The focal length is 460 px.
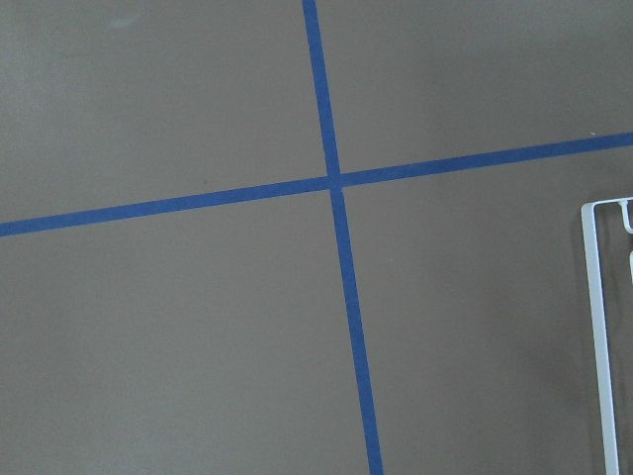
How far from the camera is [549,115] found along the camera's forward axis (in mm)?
352

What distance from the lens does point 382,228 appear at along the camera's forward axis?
0.35 metres

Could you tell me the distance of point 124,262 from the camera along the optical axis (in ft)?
1.17

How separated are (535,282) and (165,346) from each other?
289 millimetres

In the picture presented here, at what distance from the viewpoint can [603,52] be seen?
13.83 inches

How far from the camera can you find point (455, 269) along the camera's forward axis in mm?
352

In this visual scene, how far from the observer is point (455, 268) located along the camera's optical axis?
0.35 metres

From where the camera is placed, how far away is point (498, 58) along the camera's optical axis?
35.3 centimetres

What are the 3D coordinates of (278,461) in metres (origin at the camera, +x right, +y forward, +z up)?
(-0.029, 0.355, -0.172)

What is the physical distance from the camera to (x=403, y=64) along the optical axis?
0.35 metres

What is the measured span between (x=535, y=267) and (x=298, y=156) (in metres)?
0.20

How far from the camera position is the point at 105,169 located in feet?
1.18

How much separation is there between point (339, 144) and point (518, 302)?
0.599ft

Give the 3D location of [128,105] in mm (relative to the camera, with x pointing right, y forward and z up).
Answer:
(-147, 358, 105)

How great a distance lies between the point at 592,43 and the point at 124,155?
37.3 cm

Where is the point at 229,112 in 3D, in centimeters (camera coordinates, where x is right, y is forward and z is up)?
(-6.7, 35.7, 9.9)

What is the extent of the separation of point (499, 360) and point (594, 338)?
7.4 cm

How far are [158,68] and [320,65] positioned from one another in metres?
0.13
